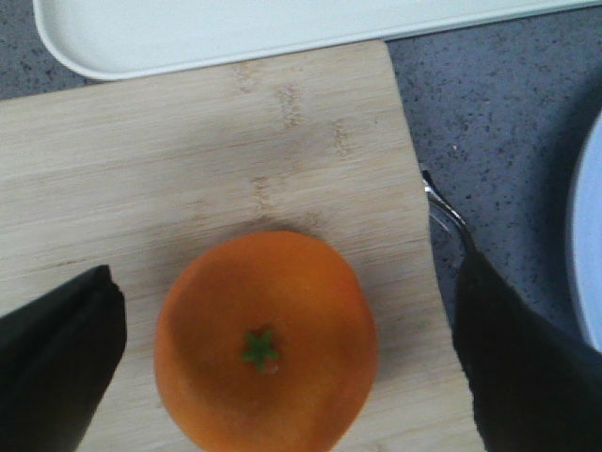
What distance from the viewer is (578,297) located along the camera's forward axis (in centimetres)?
19.1

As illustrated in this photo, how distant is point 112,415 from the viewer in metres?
0.18

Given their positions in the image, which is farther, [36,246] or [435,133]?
[435,133]

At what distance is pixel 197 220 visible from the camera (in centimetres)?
19.5

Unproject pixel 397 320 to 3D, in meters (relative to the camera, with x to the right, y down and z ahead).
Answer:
(0.040, 0.049, 0.195)

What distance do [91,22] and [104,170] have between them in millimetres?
76

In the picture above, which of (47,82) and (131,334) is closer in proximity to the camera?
(131,334)

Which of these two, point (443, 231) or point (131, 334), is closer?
point (131, 334)

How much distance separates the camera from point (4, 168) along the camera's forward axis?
0.631ft

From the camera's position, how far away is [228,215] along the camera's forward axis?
0.20 meters

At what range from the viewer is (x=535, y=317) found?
0.258 feet

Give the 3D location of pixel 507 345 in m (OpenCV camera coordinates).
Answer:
(0.036, 0.025, 0.082)

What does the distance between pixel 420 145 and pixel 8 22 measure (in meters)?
0.20

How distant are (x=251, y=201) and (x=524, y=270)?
0.434ft

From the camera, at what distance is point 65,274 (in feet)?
0.61

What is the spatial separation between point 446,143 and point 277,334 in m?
0.14

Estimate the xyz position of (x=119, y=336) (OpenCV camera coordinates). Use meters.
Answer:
(-0.038, 0.028, 0.098)

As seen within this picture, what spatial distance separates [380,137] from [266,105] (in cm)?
5.3

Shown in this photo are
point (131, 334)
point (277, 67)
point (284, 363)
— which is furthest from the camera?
point (277, 67)

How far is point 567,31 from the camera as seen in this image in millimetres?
245

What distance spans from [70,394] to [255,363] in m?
0.06

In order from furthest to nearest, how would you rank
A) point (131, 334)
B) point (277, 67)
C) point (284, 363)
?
point (277, 67) > point (131, 334) > point (284, 363)

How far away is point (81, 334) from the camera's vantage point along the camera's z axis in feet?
0.27
